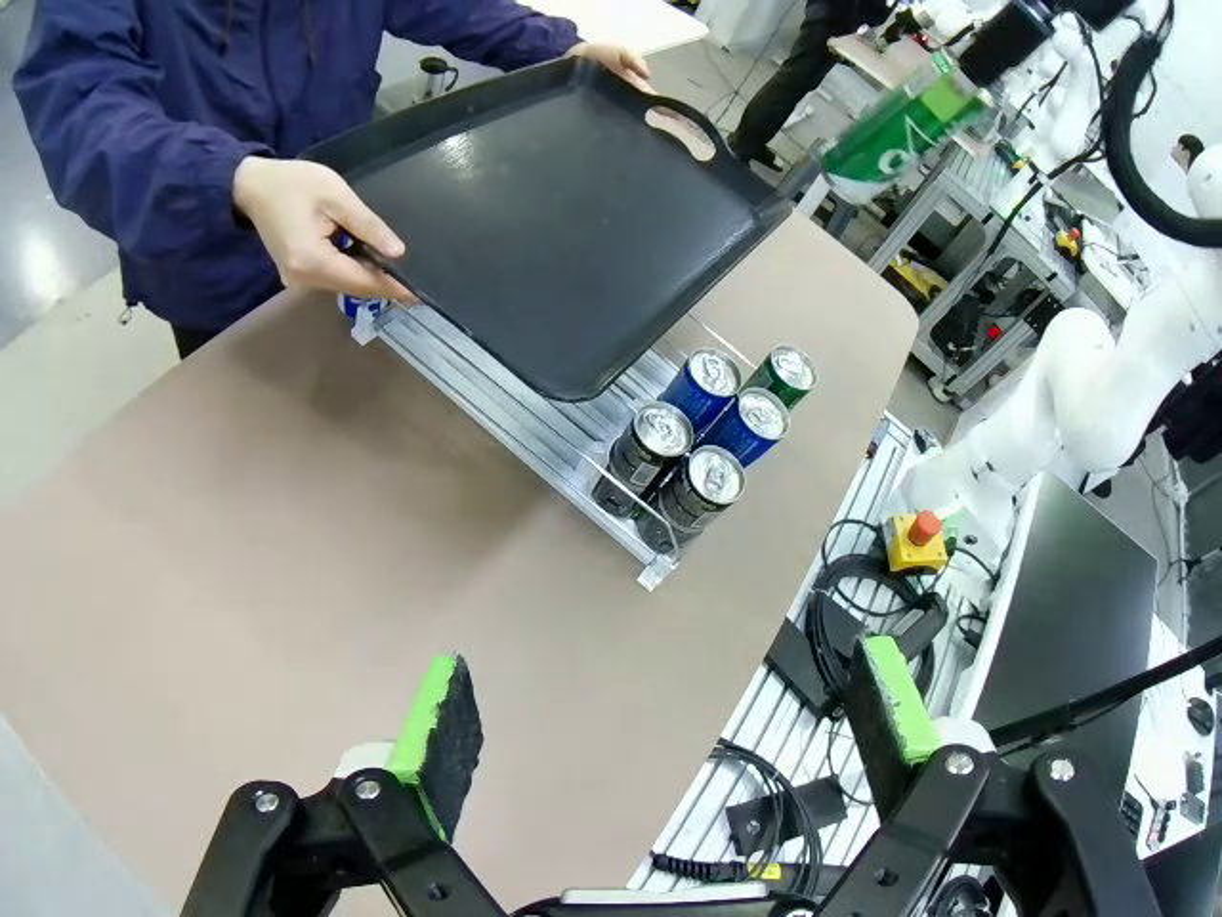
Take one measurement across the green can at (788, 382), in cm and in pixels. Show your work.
Physical span ≈ 4.5 cm
Opposite edges: (764, 362), (802, 394)
Apparent span = sqrt((802 - 764)^2 + (394 - 362)^2) = 50 px
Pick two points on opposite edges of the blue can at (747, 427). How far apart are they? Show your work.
Physical span ≈ 5.0 cm
Opposite edges: (726, 409), (770, 448)
Apparent span = sqrt((770 - 726)^2 + (448 - 409)^2) = 59 px
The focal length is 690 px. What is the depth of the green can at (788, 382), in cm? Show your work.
Distance from the camera = focal length * physical span / apparent span = 690 * 4.5 / 50 = 62.1 cm
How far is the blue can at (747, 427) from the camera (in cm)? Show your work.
Distance from the camera = focal length * physical span / apparent span = 690 * 5.0 / 59 = 58.5 cm
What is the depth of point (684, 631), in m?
0.613
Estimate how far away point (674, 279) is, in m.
0.591
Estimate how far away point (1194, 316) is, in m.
0.547
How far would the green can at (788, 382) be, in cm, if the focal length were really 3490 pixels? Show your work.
Distance from the camera = focal length * physical span / apparent span = 3490 * 4.5 / 50 = 314.1 cm
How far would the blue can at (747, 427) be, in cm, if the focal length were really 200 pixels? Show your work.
Distance from the camera = focal length * physical span / apparent span = 200 * 5.0 / 59 = 16.9 cm
